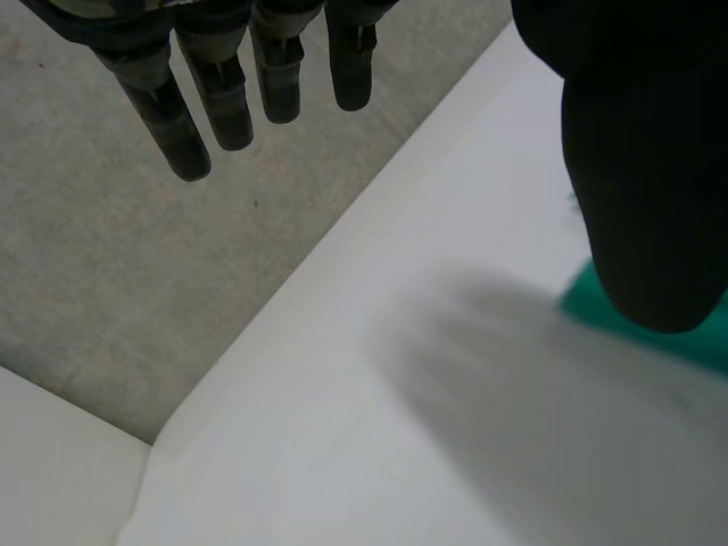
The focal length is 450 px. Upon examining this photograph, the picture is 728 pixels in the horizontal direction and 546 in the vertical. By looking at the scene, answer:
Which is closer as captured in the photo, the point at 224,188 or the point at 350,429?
the point at 350,429

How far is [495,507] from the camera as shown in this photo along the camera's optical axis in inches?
6.64

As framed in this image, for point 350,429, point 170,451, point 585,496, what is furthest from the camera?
point 170,451

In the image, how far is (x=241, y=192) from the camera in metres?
0.588

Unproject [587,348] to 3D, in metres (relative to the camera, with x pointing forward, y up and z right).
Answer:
(0.184, -0.030, 0.092)

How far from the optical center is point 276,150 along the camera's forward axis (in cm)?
58.7

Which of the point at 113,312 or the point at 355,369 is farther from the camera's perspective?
the point at 113,312

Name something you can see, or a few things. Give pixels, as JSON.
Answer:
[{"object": "towel", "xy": [705, 347]}]

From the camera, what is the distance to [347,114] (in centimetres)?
60.0

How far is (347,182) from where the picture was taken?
2.046 ft

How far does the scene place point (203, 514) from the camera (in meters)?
0.346

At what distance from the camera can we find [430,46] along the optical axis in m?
0.609

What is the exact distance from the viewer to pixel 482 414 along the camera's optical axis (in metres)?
0.202

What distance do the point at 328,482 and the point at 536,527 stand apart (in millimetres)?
132

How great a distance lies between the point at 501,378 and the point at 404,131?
49.0 cm

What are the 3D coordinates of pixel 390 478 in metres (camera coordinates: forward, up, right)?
(0.219, -0.099, 0.013)

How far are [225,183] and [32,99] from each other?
225mm

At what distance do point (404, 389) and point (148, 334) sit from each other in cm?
46.5
